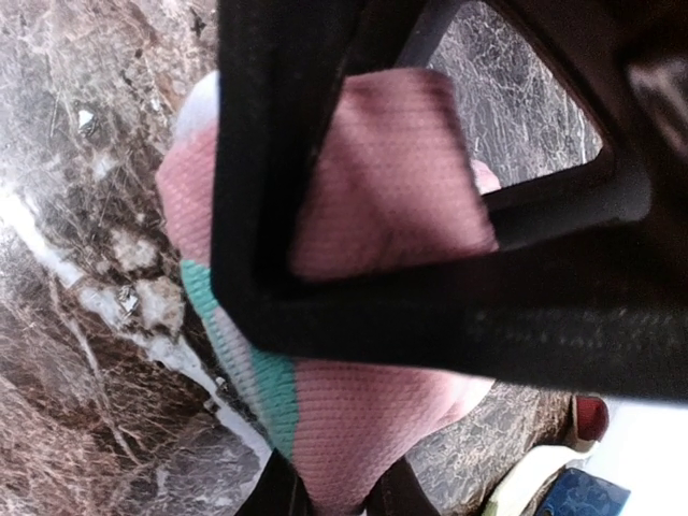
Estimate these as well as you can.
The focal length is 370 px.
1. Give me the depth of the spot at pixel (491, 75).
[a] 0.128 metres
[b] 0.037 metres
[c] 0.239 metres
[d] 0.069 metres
a
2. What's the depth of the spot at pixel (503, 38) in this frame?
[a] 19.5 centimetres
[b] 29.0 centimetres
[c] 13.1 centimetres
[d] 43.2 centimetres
c
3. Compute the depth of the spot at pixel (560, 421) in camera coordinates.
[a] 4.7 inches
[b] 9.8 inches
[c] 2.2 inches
b
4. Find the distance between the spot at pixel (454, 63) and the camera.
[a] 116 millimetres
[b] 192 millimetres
a
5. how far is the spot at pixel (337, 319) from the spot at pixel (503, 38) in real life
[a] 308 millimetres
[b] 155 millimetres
b
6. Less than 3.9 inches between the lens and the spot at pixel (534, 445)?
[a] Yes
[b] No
b
